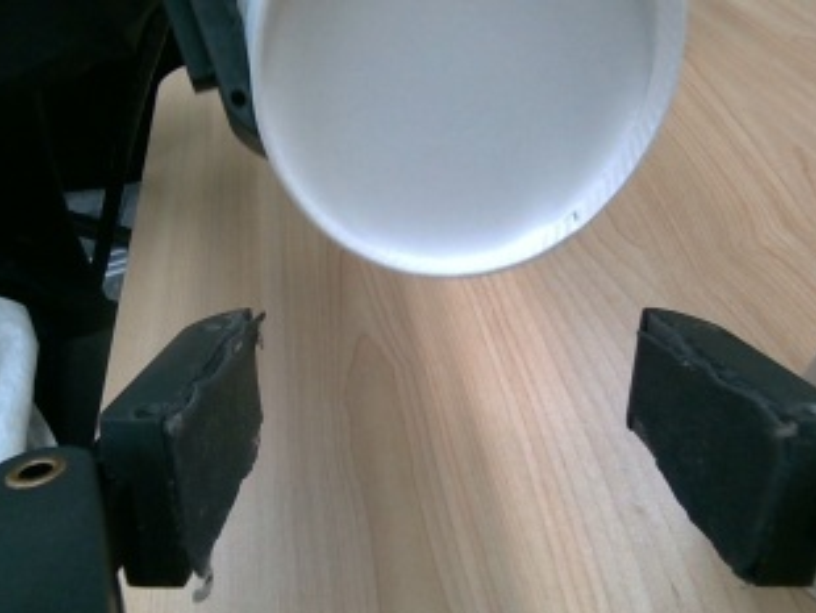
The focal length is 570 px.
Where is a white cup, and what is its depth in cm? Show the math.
Position in the image: (459, 114)
Edges: (261, 138), (651, 138)
Apparent span = 651 − 261 = 390 px
Real span ≈ 7.2 cm
Depth = focal length × real span ÷ apparent span = 570 × 7.2 ÷ 390 = 10.5 cm
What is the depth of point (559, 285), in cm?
25.1
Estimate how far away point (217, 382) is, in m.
0.079
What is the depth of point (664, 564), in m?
0.177
